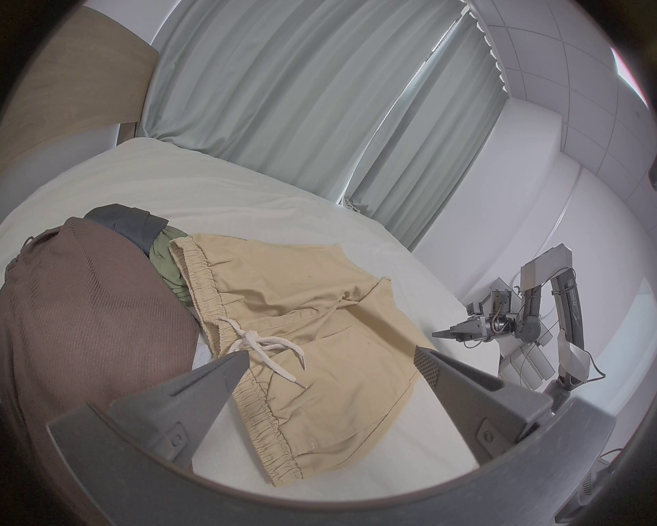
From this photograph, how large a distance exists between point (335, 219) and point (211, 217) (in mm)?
681

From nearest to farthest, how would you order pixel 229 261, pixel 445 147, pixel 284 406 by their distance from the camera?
pixel 284 406, pixel 229 261, pixel 445 147

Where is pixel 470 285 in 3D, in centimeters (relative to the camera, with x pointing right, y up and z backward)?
(178.7, -28.0, -184.0)

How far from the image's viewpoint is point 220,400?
0.061 meters

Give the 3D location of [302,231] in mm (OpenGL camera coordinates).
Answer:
(-85, 103, -574)

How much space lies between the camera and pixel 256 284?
227 millimetres

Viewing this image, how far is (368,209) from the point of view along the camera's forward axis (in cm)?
158.6

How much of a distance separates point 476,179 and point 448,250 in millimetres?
959

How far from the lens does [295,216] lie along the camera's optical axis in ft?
2.152

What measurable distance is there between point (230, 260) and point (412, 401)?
381mm

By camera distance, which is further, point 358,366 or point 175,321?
point 358,366

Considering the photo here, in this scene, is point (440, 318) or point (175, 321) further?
point (440, 318)

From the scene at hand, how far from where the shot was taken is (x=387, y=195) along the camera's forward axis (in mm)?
1572

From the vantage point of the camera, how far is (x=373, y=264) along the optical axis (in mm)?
662

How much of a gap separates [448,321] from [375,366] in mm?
526

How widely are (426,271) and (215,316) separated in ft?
4.256

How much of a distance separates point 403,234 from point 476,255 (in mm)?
976

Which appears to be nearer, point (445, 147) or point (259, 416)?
point (259, 416)

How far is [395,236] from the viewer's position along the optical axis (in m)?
1.920

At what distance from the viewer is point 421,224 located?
1.921 metres

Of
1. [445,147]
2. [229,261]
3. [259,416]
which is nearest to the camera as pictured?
[259,416]

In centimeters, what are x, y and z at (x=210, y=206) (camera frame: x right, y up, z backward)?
(-30.4, 14.6, -39.6)

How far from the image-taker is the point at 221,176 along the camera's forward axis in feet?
2.012
